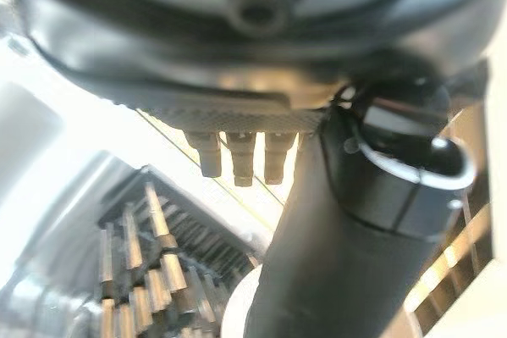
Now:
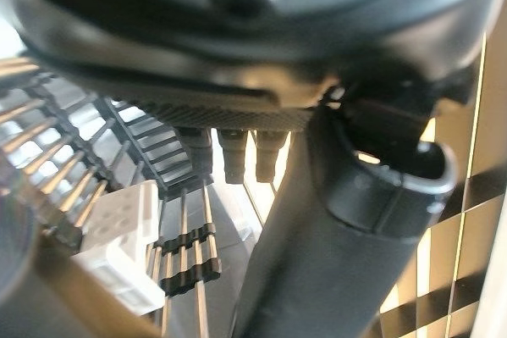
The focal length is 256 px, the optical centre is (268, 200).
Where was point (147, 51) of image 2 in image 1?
moved
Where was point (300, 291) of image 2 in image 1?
moved
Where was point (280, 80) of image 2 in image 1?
moved
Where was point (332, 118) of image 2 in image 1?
on the gripper
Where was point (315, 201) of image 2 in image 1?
on the gripper
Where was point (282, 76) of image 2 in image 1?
moved
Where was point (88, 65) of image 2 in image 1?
on the gripper
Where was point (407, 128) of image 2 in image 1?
on the gripper
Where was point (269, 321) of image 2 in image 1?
on the gripper
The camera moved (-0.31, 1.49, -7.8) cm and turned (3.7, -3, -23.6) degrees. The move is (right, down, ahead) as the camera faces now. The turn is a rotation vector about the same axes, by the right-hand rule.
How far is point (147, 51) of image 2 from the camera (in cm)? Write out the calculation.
Same point in image 1: it moved, so can't triangulate
Depth by eye ≈ 4.5 cm
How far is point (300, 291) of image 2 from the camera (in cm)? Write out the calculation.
Same point in image 1: it moved, so can't triangulate
Depth by eye ≈ 6.5 cm
